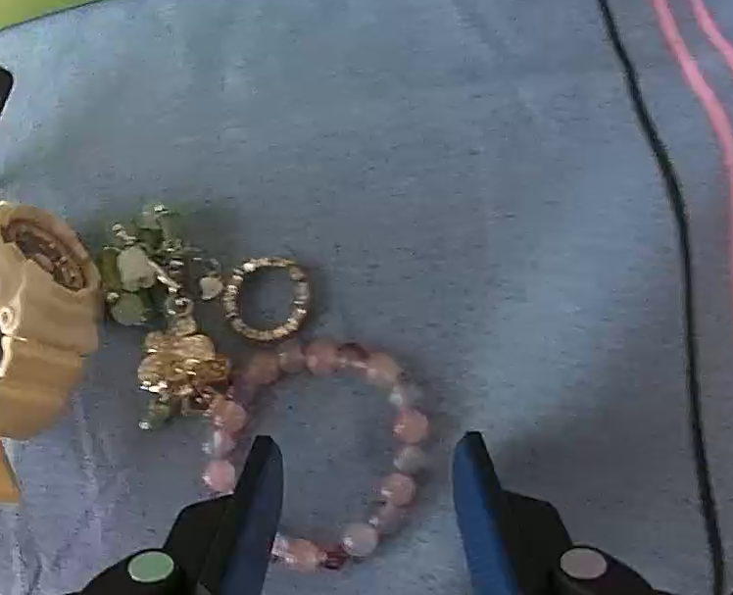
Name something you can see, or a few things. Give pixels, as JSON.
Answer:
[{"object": "pink bracelet", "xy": [336, 446]}]

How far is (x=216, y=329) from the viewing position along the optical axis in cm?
15.5

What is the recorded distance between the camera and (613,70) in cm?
15.8

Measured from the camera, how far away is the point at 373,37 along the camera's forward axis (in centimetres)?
17.0

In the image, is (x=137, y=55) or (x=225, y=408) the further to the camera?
(x=137, y=55)

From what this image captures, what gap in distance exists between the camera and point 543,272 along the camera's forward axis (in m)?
0.148

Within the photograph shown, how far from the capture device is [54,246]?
0.480ft

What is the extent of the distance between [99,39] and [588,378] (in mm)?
190

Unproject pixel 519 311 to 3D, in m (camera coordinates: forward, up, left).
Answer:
(0.146, -0.003, -0.038)

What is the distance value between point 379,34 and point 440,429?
0.378 feet

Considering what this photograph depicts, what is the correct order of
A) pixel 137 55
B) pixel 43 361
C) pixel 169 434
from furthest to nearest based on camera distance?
pixel 137 55
pixel 169 434
pixel 43 361

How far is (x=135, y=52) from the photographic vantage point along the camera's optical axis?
7.10 inches

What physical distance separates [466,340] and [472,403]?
0.015 meters

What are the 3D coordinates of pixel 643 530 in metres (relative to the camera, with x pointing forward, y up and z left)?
(0.129, -0.057, -0.068)

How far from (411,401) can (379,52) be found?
0.330 ft

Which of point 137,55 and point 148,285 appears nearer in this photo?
point 148,285

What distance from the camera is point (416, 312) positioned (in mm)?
150

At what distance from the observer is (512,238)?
151 mm
